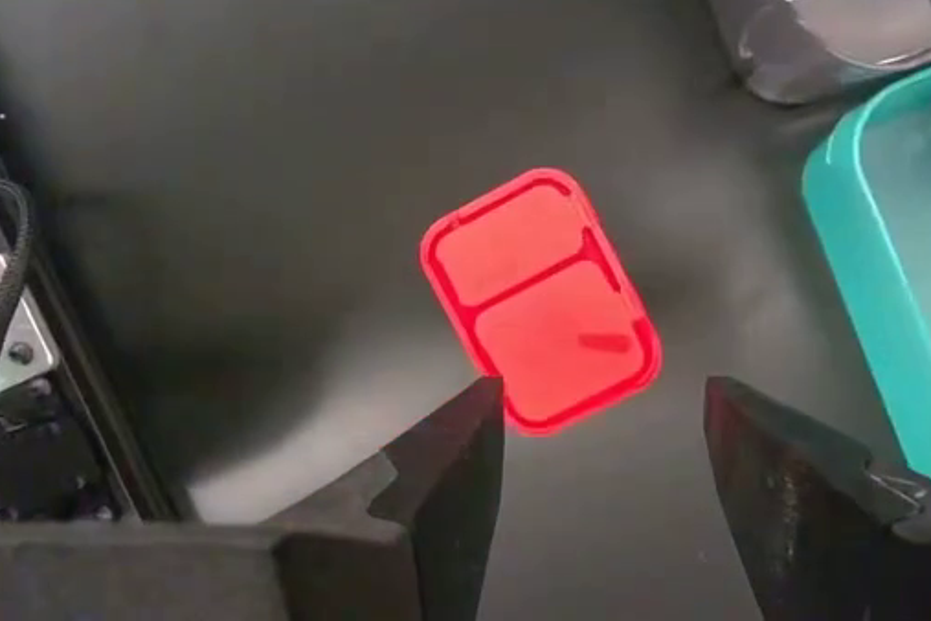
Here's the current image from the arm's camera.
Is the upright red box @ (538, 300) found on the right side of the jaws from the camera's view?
No.
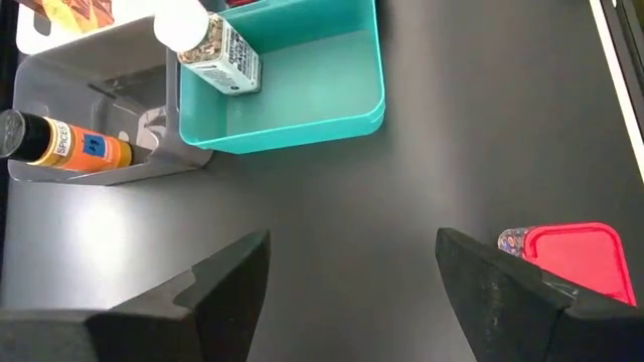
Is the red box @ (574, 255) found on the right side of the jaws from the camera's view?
Yes.
